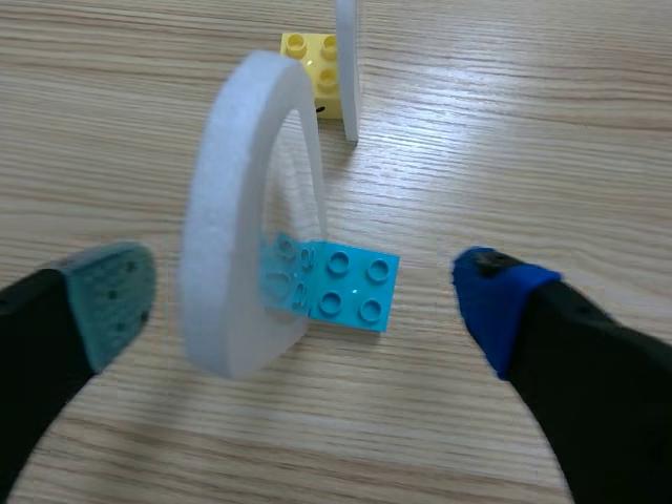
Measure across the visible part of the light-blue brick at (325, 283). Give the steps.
Actual span ≈ 3.2 cm
Edge pixels: (318, 319), (333, 243)
Span in pixels = √((333 - 318)² + (319 - 243)²) = 77 px
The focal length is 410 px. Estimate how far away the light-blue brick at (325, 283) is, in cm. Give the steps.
Distance = focal length × actual span / span in pixels = 410 × 3.2 / 77 = 17.0 cm
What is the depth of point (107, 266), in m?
0.097
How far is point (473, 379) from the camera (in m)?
0.185
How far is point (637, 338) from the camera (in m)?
0.066
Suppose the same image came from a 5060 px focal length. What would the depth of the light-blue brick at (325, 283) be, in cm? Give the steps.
Distance = focal length × actual span / span in pixels = 5060 × 3.2 / 77 = 210.3 cm
